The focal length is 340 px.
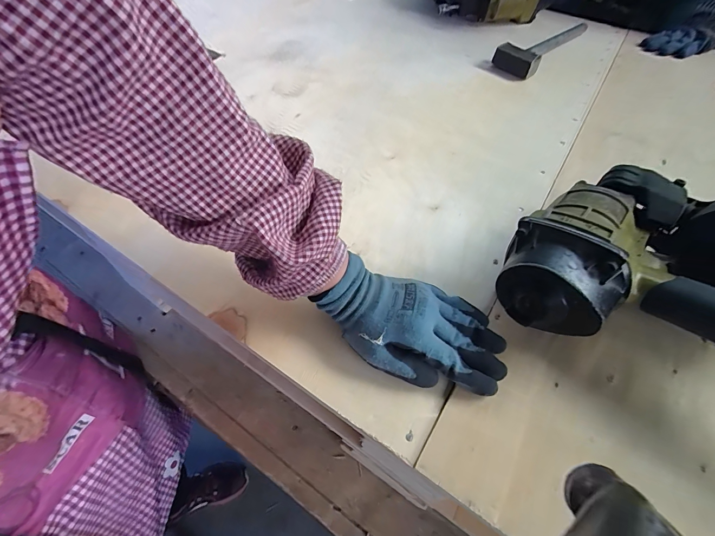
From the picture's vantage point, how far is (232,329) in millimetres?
324

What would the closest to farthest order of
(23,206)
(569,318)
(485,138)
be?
(23,206) < (569,318) < (485,138)

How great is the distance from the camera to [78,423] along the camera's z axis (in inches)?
13.54

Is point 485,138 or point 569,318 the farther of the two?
point 485,138

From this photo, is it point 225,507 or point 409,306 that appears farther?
point 225,507

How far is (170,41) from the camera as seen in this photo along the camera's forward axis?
0.18 metres

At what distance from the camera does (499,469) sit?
267 mm

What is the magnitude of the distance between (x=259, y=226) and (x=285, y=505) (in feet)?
3.24

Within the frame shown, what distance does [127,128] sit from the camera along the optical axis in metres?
0.19

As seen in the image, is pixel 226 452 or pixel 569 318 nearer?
pixel 569 318

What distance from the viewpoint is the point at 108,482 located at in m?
0.39

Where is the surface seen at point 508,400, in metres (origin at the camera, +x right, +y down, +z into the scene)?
(0.134, 0.118, 0.299)

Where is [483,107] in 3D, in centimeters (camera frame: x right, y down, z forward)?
(22.4, -28.5, 59.8)

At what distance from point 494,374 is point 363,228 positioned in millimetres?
213

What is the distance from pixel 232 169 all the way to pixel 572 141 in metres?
0.56

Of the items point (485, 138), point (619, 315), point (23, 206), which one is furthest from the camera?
point (485, 138)

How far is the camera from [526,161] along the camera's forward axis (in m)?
0.50

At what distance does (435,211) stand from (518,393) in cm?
23.2

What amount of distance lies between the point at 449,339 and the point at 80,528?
451mm

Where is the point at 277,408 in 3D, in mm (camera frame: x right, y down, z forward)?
(-109, 190, 457)

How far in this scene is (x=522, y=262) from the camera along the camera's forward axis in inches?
11.30

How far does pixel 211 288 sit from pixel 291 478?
0.832 feet

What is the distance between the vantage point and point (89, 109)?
0.17 m
